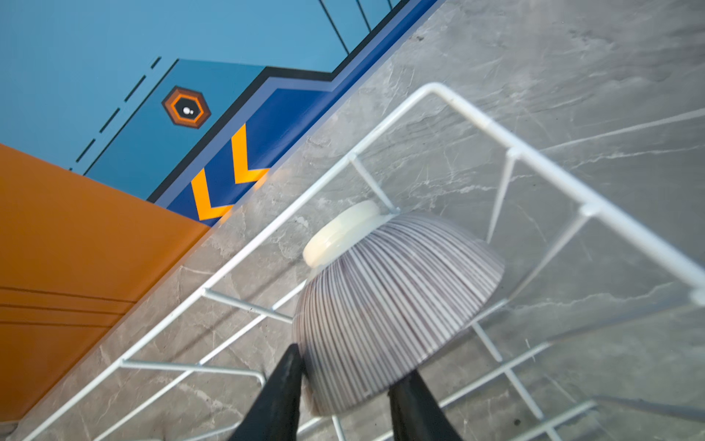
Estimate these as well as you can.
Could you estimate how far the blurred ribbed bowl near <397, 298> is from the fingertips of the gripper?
35 mm.
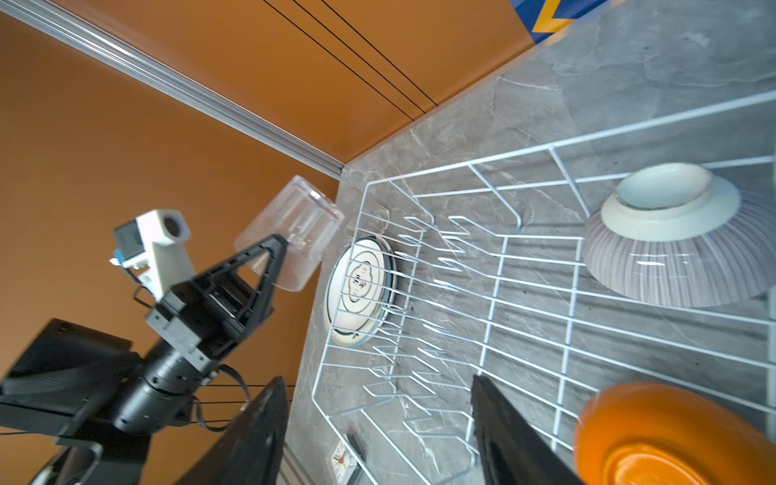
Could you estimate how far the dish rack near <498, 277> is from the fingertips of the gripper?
287 mm.
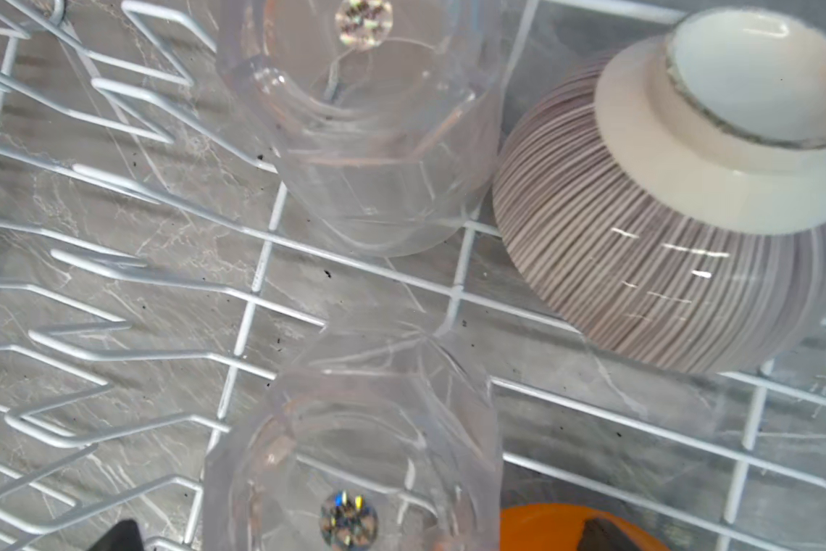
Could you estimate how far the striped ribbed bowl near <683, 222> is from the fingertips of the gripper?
111 mm.
